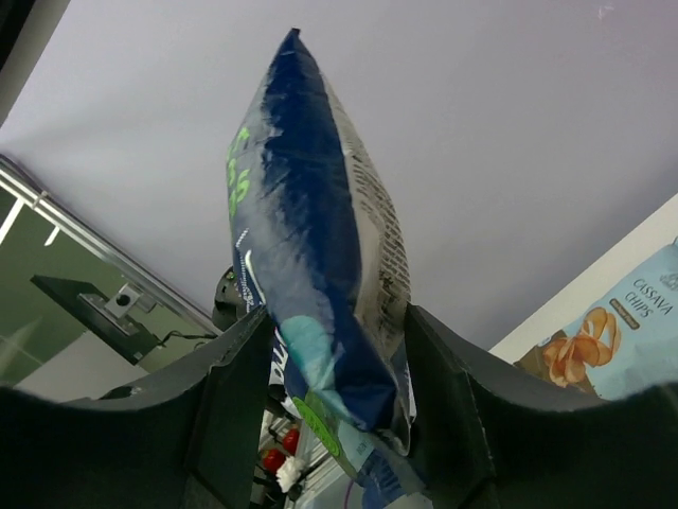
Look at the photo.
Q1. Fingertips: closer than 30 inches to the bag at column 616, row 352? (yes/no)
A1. yes

